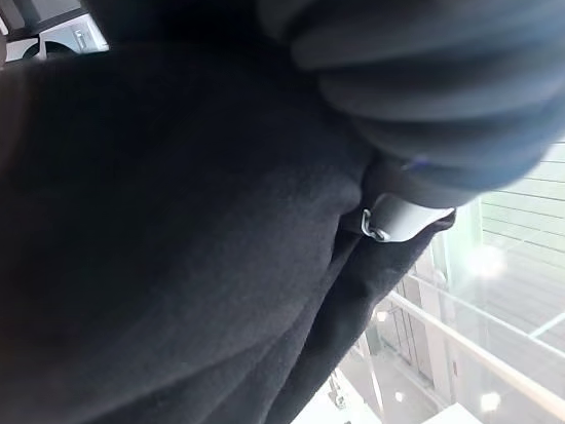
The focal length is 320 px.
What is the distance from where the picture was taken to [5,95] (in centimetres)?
7.1

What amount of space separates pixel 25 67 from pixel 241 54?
4.8 centimetres

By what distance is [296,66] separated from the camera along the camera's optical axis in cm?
8.0

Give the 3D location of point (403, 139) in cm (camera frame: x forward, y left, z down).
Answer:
(8.2, -3.0, -1.8)

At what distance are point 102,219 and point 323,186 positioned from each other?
2.03 inches

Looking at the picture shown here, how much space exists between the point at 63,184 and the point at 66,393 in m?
0.043

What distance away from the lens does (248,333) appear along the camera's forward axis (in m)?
0.077

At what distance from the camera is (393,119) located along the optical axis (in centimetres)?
7.9

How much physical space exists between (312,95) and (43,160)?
6.6cm

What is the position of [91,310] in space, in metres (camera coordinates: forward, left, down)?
(0.062, 0.037, 0.019)

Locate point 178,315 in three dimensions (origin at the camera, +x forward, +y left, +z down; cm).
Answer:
(6.6, 2.2, 2.2)

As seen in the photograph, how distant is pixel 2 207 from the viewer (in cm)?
6.7

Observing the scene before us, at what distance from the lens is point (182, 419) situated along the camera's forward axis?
0.235ft

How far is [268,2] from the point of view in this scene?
2.71 inches

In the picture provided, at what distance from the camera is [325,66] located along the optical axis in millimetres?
74

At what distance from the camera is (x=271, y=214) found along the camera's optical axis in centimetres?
8.2

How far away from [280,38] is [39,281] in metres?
0.071

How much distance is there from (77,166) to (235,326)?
5.1 cm
